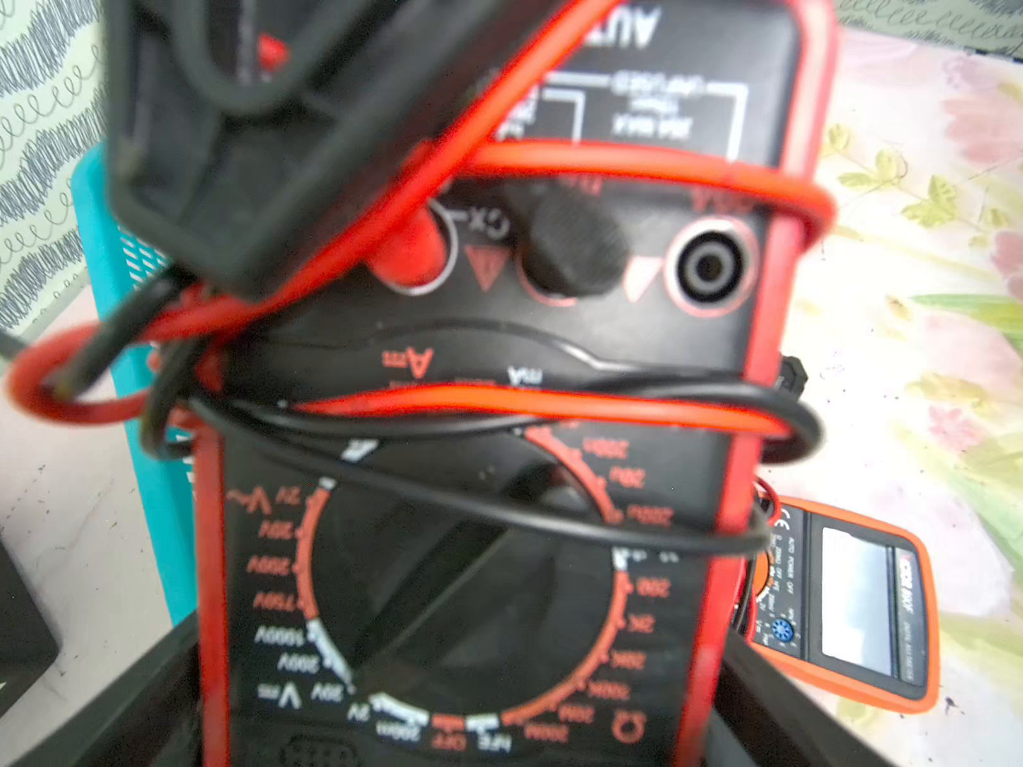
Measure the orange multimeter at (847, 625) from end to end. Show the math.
True size ≈ 8.4 cm
Edge pixels: (829, 690), (878, 521)
Size in the image = √((878 - 829)² + (690 - 521)²) = 176 px
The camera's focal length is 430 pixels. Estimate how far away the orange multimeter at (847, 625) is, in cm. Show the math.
Depth = focal length · true size / size in the image = 430 · 8.4 / 176 = 20.5 cm
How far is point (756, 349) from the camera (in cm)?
5.6
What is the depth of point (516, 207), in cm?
5.3
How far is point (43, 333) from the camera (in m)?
0.393
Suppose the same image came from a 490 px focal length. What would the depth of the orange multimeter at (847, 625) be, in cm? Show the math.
Depth = focal length · true size / size in the image = 490 · 8.4 / 176 = 23.4 cm
